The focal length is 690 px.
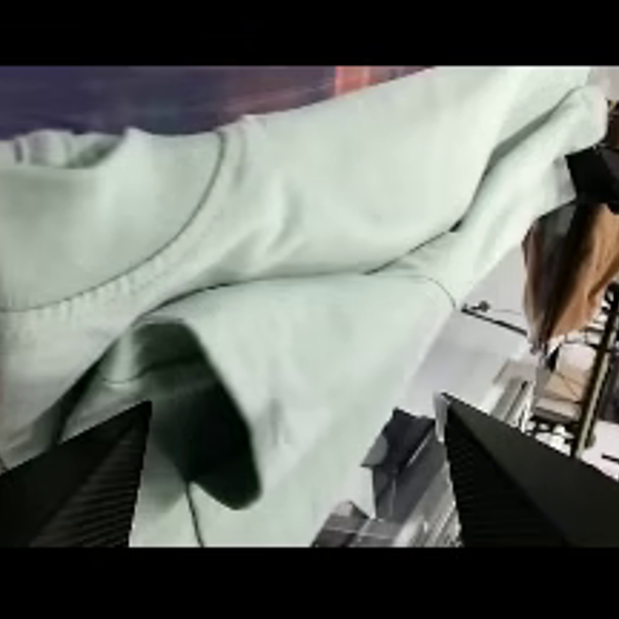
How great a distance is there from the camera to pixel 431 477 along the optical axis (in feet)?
1.98

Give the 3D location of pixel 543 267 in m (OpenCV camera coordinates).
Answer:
(0.278, -0.050, 0.829)

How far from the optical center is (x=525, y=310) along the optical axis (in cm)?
81.4

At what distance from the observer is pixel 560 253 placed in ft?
2.93

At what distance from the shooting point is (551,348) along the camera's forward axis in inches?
40.44

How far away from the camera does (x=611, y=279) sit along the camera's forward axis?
0.98 metres

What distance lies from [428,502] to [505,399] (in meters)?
0.31

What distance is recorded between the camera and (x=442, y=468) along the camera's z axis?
62.4 cm

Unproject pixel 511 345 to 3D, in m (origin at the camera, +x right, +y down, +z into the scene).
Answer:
(0.229, 0.041, 0.786)

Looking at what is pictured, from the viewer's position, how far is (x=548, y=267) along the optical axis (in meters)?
0.86

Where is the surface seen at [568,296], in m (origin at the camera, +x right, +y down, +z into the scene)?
(0.342, -0.017, 0.918)

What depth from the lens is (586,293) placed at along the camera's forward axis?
0.94 meters

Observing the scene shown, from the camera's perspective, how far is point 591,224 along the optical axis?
864mm

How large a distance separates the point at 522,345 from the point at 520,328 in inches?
1.91

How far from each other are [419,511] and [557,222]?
1.313ft

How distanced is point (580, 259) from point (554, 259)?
0.04 meters
